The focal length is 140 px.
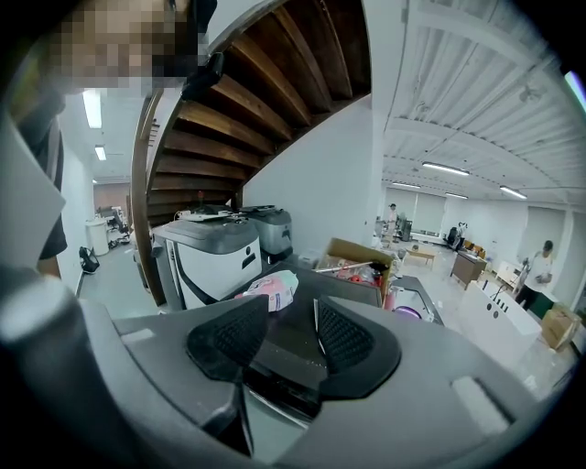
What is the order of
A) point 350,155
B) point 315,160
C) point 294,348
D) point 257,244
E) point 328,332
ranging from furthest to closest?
point 315,160 → point 350,155 → point 257,244 → point 294,348 → point 328,332

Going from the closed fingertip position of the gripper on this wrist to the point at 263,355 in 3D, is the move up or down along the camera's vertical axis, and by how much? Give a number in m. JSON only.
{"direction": "down", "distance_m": 0.287}

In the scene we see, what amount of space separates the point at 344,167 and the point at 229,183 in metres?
1.555

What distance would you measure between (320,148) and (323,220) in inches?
32.22

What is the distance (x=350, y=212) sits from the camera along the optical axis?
146.4 cm

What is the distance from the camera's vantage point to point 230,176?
1.592 m

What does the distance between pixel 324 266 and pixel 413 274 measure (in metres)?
3.260

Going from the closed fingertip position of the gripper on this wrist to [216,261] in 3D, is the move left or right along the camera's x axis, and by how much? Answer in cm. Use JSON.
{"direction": "left", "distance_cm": 36.6}

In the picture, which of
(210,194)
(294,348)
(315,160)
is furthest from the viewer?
(210,194)

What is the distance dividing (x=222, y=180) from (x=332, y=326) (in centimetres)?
206.9

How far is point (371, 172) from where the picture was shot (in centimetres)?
128.3

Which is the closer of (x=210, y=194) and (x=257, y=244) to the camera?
(x=257, y=244)

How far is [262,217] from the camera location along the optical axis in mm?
1264

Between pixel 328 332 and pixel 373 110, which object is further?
pixel 373 110

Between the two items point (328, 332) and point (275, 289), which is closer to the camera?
point (328, 332)

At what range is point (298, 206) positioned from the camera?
167.5cm

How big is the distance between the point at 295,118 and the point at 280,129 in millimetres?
200

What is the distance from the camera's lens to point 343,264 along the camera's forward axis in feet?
3.598

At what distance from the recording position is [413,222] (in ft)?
15.866

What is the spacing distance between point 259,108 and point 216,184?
3.721 ft

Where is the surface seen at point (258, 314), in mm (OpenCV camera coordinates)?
(-25, 62, 89)

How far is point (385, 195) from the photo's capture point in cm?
507.5

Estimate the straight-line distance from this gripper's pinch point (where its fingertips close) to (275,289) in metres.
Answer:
0.379

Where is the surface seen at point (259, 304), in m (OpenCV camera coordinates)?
(-0.025, 0.054, 0.091)

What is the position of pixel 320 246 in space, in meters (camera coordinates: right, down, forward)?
(0.337, 0.219, 1.679)

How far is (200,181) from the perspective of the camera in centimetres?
143.7

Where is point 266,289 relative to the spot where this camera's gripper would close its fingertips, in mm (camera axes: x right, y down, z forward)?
(-81, 147, 322)
